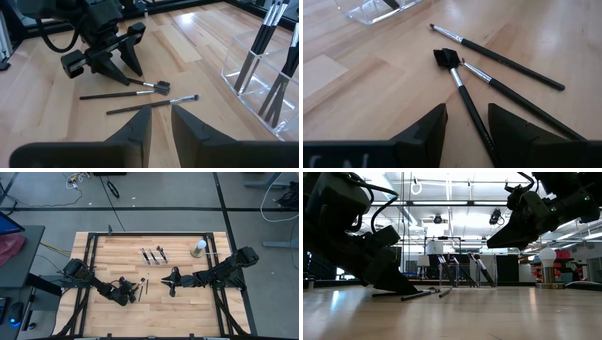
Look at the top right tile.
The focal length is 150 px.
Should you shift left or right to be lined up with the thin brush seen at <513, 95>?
That's right.

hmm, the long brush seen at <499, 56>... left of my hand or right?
Looks like right.

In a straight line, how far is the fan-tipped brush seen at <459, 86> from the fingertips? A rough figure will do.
About 2 centimetres.

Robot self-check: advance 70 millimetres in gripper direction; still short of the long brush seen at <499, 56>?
No

